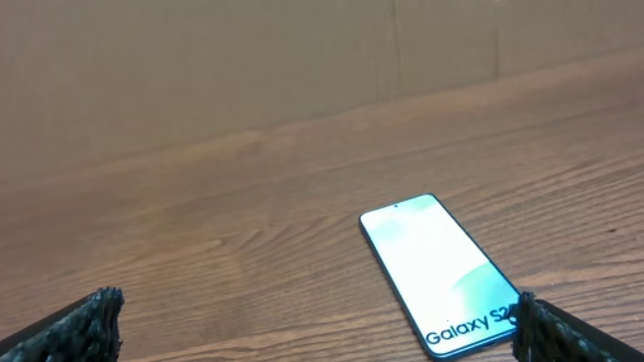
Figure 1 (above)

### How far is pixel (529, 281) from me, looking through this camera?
I'd estimate 0.292 m.

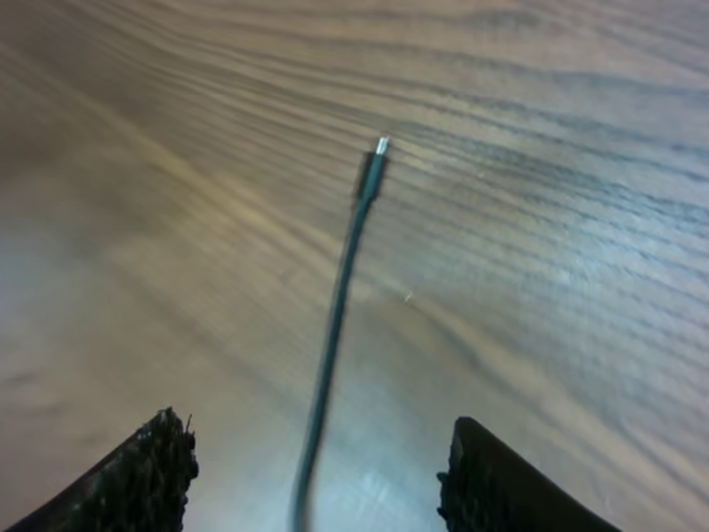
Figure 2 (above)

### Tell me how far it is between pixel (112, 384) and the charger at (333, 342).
Roughly 0.137 m in a straight line.

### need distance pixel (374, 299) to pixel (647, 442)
It comes to 0.118 m.

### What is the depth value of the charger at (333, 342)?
0.223 m, roughly.

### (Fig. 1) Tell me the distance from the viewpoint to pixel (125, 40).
Maybe 0.538 m.

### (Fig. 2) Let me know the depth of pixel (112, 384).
Roughly 0.263 m.

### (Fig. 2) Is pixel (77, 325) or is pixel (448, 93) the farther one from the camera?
Pixel (77, 325) is the more distant one.

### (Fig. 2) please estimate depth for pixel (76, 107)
Roughly 0.267 m from the viewpoint.

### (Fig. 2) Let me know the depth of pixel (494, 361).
0.202 m, roughly.

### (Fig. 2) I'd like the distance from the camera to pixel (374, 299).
Approximately 0.217 m.

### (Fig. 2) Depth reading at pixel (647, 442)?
Around 0.186 m.

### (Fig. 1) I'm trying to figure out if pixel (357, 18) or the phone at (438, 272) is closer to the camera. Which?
It looks like the phone at (438, 272) is nearer.

